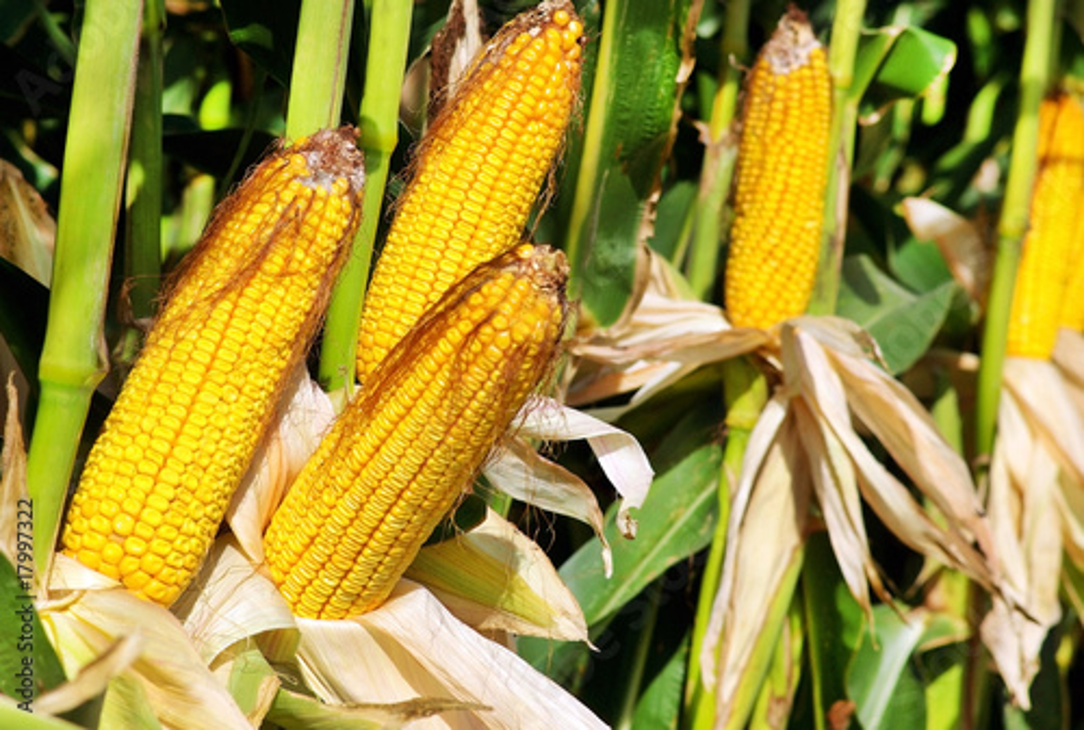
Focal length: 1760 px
Depth of the point at <592, 300> from the viewer?
Roughly 853 mm.
How far is the curled dry leaf near <757, 557> from the yellow corn cob near <215, 369>?
Roughly 354 mm.
how far between the point at <733, 581> and the point at <592, 300>
Roughly 157 mm.
distance the point at <740, 150> and the point at <376, 414>
Roughly 325 mm.
Could you check if the curled dry leaf near <757, 557> is closer to the camera than 2000 mm? Yes or no?
Yes.
Depth difference? the point at <733, 581> vs. the yellow corn cob near <215, 369>.
Roughly 246 mm.
What is the depth value of the point at <376, 414>?
Roughly 640 mm.
Need depth of the point at <740, 150> from the camera.
Roughly 892 mm.
